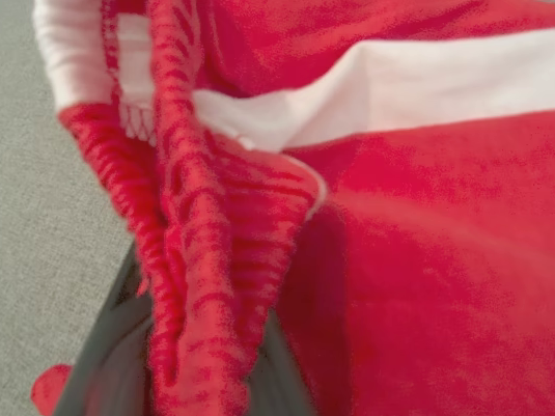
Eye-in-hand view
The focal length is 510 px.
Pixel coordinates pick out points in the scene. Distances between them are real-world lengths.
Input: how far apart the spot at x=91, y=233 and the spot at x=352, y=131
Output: 11.7 centimeters.
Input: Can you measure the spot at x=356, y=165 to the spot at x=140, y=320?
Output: 8.6 centimeters.
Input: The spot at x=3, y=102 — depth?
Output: 30.7 centimeters.
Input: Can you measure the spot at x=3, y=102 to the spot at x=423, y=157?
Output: 27.6 centimeters.
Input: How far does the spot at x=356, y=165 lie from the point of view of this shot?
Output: 14.5 centimeters.
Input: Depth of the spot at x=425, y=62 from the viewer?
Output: 14.7 centimeters.
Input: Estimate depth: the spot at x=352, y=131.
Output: 15.0 centimeters.
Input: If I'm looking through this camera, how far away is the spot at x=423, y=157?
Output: 14.1 centimeters.
